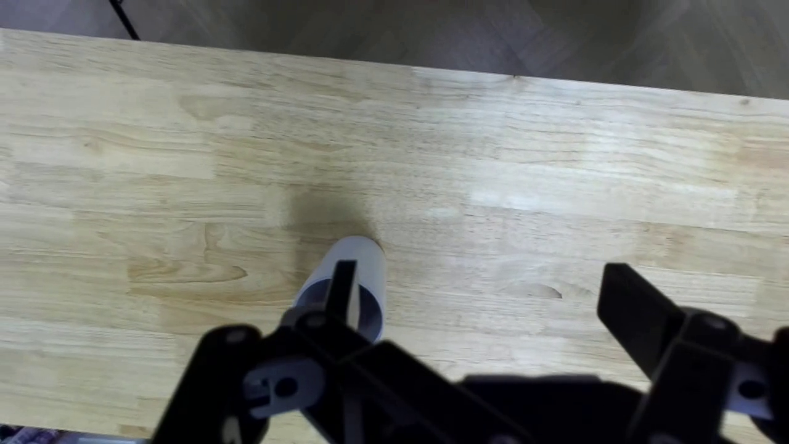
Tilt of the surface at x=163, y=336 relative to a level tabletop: 0°
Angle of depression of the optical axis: 72°
